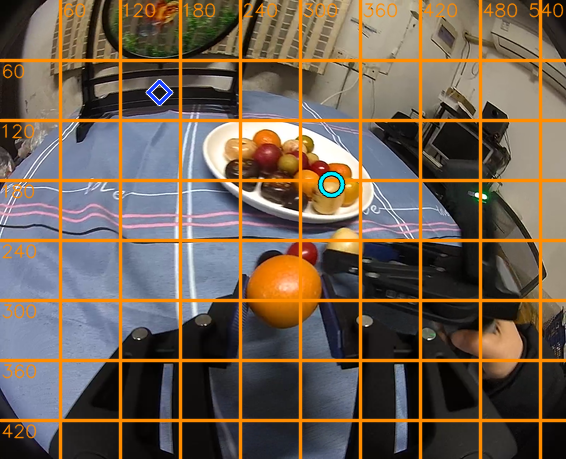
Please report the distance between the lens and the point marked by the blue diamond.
33.8 cm
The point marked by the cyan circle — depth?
24.2 cm
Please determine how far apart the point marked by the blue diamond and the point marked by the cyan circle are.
39.9 cm
